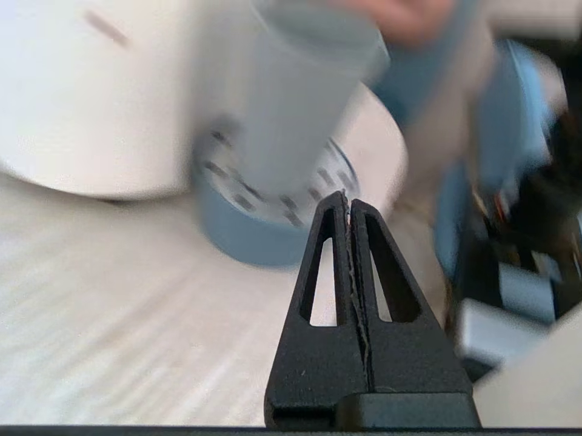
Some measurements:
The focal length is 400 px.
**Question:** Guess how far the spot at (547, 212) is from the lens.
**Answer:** Around 0.430 meters.

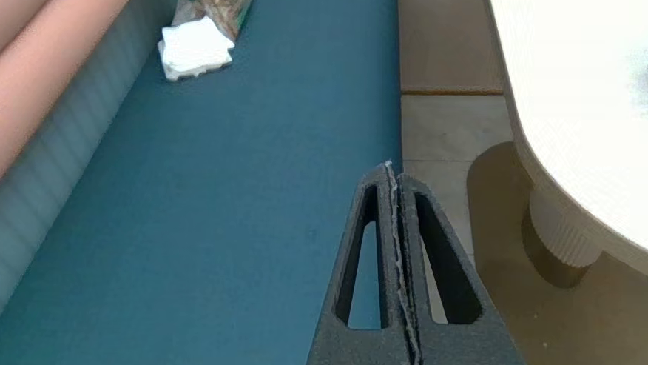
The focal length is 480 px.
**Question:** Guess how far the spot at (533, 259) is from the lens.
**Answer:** Around 1.127 meters.

